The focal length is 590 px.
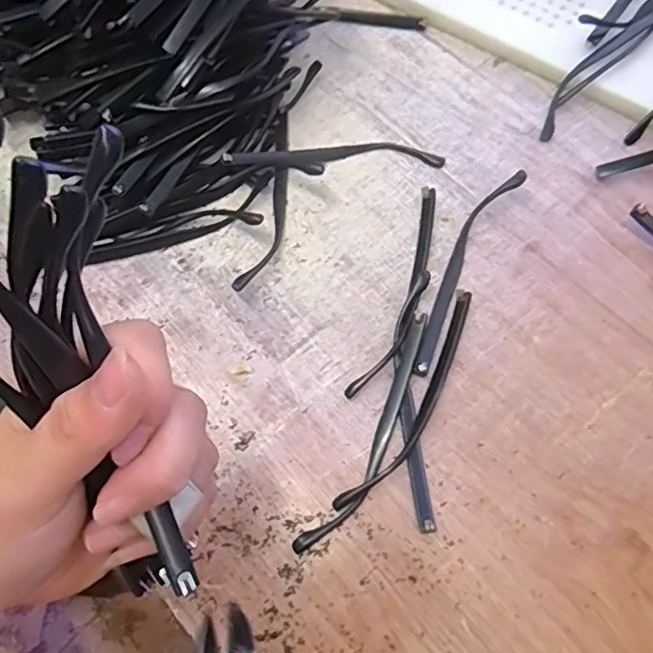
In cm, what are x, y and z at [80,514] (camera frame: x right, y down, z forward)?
(-7.6, 5.8, 18.3)

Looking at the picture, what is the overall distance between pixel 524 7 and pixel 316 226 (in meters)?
0.217

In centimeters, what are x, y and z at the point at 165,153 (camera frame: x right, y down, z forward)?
(-9.6, -10.3, 35.3)

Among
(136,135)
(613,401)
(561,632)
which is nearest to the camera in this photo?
(561,632)

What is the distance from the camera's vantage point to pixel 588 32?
15.25 inches

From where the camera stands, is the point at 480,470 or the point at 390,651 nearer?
the point at 390,651

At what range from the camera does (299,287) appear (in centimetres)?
34.8

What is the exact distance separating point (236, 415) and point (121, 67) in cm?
20.8

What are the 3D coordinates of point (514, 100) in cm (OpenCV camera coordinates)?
(12.5, -15.0, 39.2)

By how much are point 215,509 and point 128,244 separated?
168 millimetres

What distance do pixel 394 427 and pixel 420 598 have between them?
82mm

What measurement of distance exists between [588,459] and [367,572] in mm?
126

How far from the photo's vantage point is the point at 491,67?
15.90 inches

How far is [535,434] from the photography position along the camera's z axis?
309mm

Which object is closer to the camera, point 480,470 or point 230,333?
point 480,470

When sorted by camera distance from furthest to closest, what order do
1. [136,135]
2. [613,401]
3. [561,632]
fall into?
[136,135]
[613,401]
[561,632]

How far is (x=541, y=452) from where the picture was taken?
0.306 metres

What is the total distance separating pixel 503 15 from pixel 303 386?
0.955 feet

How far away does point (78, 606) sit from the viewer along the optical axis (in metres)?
0.352

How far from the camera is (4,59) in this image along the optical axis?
1.204 ft

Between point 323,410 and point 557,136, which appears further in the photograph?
point 557,136

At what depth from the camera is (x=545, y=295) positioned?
0.339 m

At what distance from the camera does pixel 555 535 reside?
0.290m
